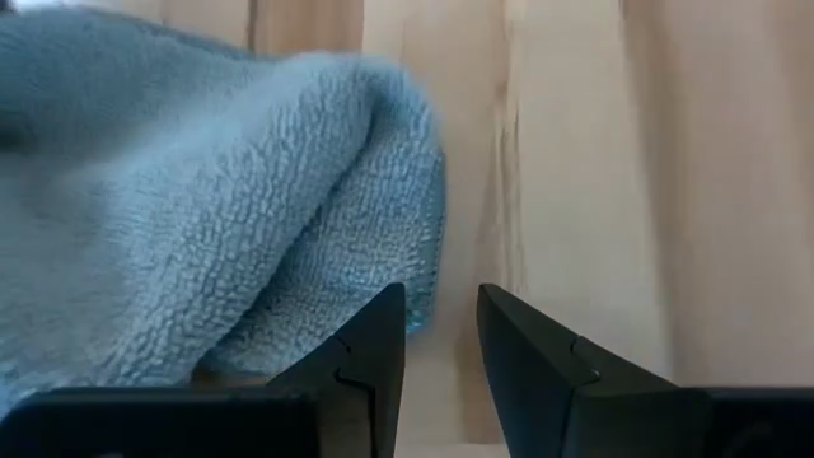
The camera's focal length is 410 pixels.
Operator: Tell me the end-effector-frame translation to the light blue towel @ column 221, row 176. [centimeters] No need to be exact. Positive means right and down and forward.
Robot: (-6, -3, 1)
